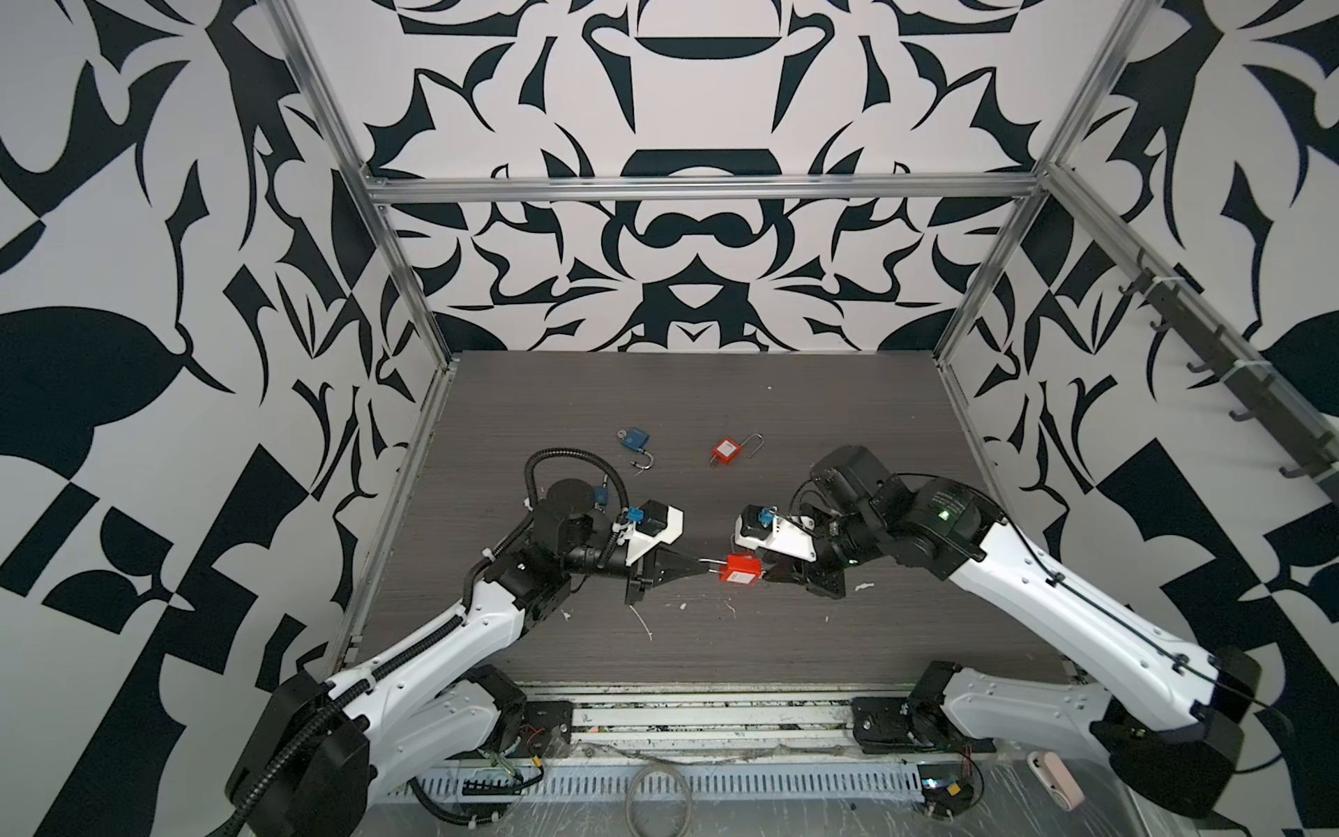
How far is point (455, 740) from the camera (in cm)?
58.9
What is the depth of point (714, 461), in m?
1.038
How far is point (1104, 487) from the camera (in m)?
0.826
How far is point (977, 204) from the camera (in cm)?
101.3
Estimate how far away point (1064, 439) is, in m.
0.910
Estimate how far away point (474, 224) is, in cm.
103.9
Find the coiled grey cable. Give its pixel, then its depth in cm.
(685, 783), 71.2 cm
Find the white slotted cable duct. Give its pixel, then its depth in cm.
(483, 780), 74.0 cm
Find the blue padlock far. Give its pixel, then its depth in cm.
(635, 439), 107.8 cm
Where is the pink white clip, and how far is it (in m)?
(1048, 768), 0.695 m
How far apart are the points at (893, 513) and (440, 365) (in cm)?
110.4
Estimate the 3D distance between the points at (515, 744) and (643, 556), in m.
0.351
